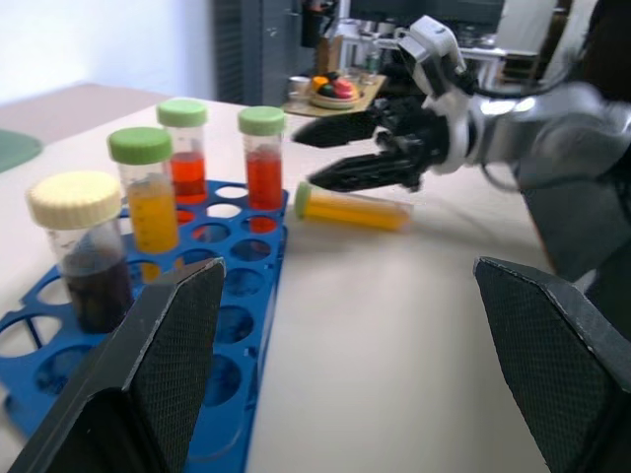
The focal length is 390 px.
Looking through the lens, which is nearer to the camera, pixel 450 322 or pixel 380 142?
pixel 450 322

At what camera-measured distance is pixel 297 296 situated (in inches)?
11.53

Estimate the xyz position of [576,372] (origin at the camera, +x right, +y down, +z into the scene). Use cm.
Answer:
(4.4, 2.3, 6.5)

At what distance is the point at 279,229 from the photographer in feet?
0.97

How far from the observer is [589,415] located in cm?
6.2

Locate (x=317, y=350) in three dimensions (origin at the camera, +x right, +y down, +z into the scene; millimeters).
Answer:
(1, 72, 250)

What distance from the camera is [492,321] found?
90 millimetres

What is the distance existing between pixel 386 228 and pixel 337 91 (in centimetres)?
106.6

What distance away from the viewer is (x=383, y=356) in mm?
249

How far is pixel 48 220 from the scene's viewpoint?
0.17 meters

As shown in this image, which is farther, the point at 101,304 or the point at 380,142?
the point at 380,142

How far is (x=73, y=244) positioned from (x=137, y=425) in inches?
5.80

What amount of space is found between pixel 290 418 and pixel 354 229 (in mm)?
205

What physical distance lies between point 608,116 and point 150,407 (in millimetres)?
400

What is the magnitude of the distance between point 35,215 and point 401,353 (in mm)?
215

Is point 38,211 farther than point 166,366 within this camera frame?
Yes

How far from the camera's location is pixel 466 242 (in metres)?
0.37

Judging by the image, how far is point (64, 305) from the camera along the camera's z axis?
8.34 inches

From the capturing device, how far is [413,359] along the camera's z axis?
24.9cm

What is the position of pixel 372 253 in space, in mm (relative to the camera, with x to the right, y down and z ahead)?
(49, 14, 344)

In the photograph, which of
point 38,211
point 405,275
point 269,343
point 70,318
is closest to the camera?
point 38,211

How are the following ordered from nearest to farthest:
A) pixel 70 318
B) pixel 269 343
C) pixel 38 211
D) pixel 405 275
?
1. pixel 38 211
2. pixel 70 318
3. pixel 269 343
4. pixel 405 275

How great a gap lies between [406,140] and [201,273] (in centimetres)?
27.5
